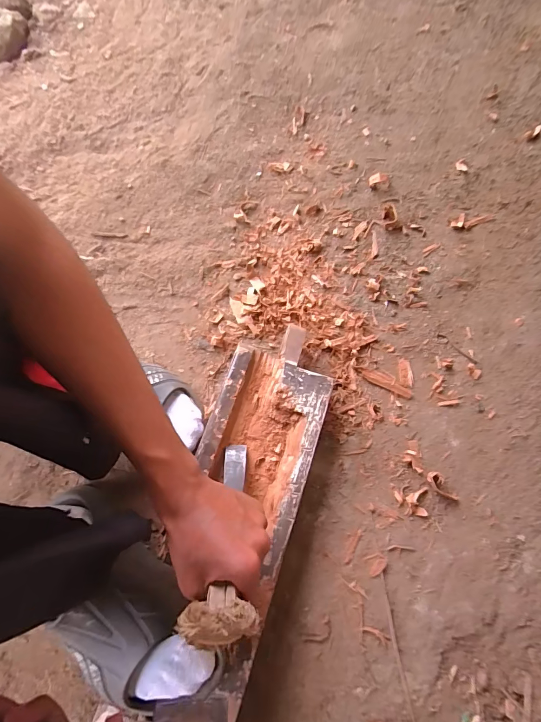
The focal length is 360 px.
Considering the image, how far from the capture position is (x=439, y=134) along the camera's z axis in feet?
1.969

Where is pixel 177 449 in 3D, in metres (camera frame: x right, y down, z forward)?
(-0.086, 0.082, 0.336)

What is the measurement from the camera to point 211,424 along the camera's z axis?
44.9cm

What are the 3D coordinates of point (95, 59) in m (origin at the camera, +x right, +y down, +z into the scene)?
(-0.320, -0.549, 0.662)

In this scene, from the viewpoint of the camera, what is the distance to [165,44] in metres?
0.674

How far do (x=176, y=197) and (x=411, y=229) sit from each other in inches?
15.12

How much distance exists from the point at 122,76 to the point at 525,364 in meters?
0.823

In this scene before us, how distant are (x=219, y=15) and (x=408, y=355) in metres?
0.707

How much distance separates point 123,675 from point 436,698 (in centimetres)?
35.6

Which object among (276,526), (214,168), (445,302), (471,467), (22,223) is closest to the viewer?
(22,223)

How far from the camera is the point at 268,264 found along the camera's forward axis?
0.569 m

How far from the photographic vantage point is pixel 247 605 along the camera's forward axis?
298 millimetres

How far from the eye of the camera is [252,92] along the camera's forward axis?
25.45 inches

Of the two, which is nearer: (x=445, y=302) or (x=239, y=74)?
(x=445, y=302)

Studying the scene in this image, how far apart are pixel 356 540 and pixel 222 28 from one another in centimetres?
90.1

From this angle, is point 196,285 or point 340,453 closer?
point 340,453

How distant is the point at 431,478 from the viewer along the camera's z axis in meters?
0.467

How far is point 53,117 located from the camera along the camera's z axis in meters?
0.623

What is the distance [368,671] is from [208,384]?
1.299 ft

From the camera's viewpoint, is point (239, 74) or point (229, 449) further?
point (239, 74)

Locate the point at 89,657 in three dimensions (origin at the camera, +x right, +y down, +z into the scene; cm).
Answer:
(-17.2, 28.2, 34.6)

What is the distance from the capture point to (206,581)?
315mm

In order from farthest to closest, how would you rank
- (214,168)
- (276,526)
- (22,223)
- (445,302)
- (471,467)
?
(214,168) → (445,302) → (471,467) → (276,526) → (22,223)
